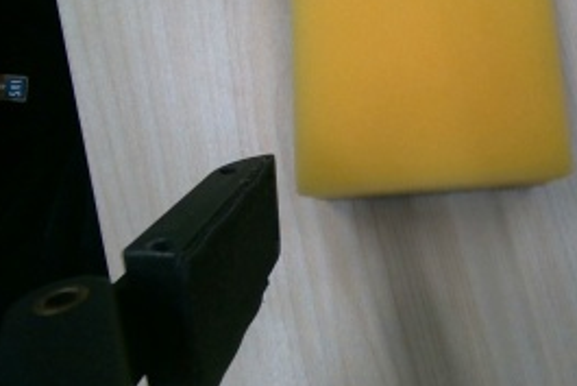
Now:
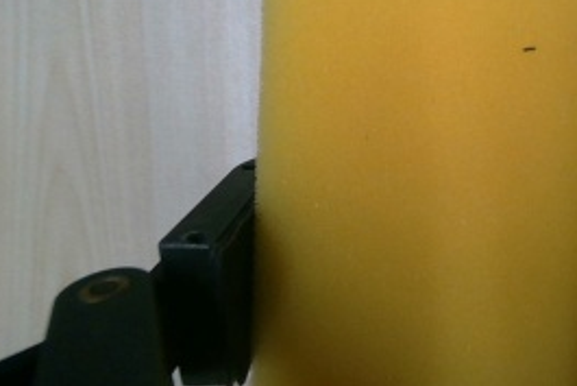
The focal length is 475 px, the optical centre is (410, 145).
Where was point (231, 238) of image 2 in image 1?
on the gripper
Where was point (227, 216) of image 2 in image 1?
on the gripper
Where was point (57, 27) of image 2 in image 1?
out of view
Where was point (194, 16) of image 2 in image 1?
out of view
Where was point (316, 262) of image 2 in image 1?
out of view
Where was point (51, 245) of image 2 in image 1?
out of view
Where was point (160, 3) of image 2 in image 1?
out of view
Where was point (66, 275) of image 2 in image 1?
out of view
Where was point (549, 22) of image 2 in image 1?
out of view
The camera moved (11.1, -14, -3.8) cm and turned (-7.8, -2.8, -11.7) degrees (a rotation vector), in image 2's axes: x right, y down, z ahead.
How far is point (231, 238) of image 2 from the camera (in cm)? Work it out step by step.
Match in image 1: it moves with the camera, so can't triangulate
Depth: about 6.2 cm
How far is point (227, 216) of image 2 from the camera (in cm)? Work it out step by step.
Match in image 1: it moves with the camera, so can't triangulate
Depth: about 6.7 cm
